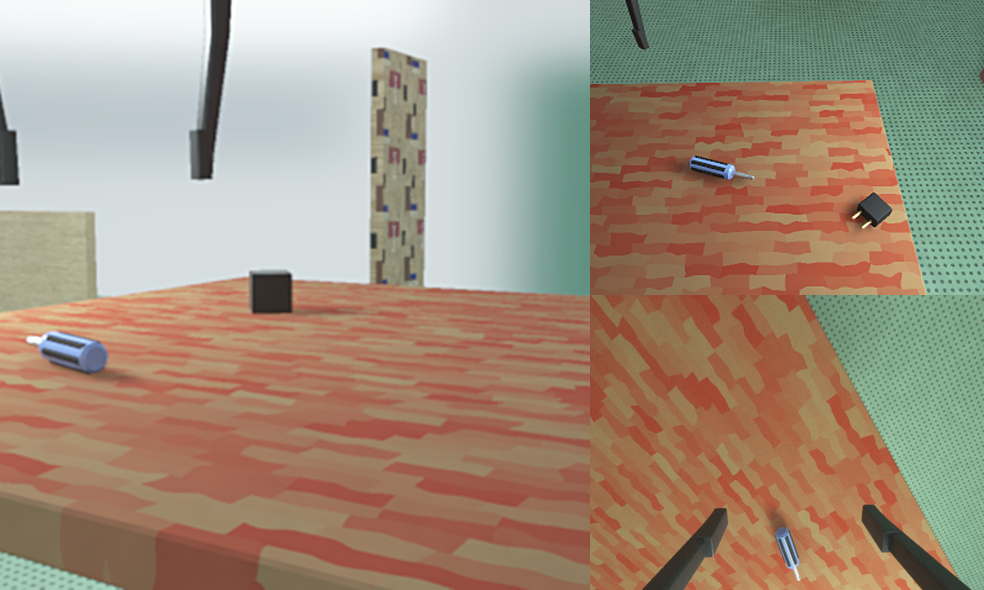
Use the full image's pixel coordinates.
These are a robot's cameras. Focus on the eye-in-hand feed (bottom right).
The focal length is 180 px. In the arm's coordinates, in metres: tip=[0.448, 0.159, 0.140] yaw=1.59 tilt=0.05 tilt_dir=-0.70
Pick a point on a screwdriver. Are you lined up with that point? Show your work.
Screwdriver: at (787, 549)
Where the gripper would land: (792, 455)
Error right in the picture ≈ -0.007 m
Error up in the picture ≈ -0.157 m
Picture right, in the arm's axes = (cos(yaw), sin(yaw)) = (cos(1.59), sin(1.59)) = (-0.019, 1.000)
Picture up, in the arm's axes = (-sin(yaw), cos(yaw)) = (-1.000, -0.019)
Move = error right × picture right + error up × picture up = -0.007 × (-0.019, 1.000) + (-0.157) × (-1.000, -0.019) = (0.157, -0.004) m
New position = tip + move = (0.448, 0.159) + (0.157, -0.004) = (0.605, 0.155) m
Distance to move = √(0.157² + (-0.004)²) = 0.157 m
Lined up (within 0.02 m)? 0.157 ≥ 0.02, so no
